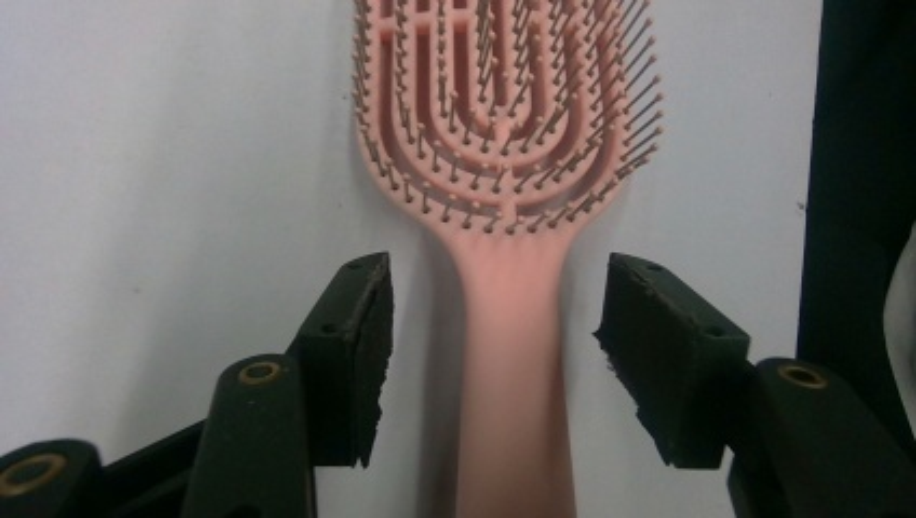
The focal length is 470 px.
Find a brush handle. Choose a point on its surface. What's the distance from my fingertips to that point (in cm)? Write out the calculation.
Where the fingertips would meet: pixel (500, 286), depth ≈ 11.2 cm
Brush handle: pixel (513, 454), depth ≈ 9.0 cm
Ahead = object depth − fingertip depth = 9.0 − 11.2 = -2.2 cm
Right of the fingertips ≈ 0.0 cm
Down from the fingertips ≈ 3.1 cm
Distance = √(ahead² + right² + down²) = √((-2.2)² + 0.0² + 3.1²) = 3.8 cm
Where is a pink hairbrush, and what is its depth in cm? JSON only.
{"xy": [506, 100], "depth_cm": 11.1}
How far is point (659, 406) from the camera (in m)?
0.07
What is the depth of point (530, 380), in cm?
9.3
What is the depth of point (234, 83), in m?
0.12
